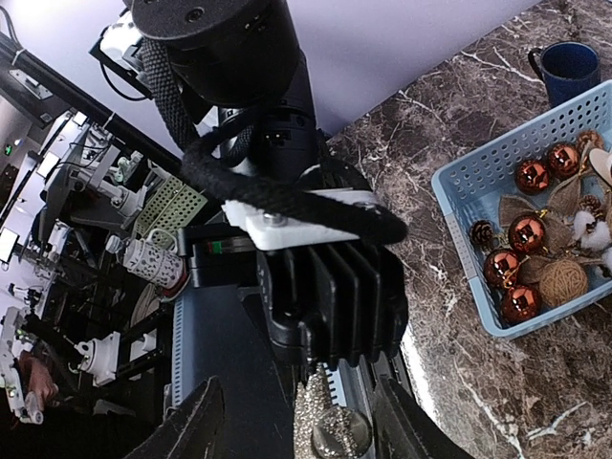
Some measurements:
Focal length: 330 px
The left-right offset of the blue basket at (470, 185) with respect to the end effector is 21.9 centimeters to the right.
Along the tool axis, the blue basket sits beyond the tool tip by 30.0 centimeters.
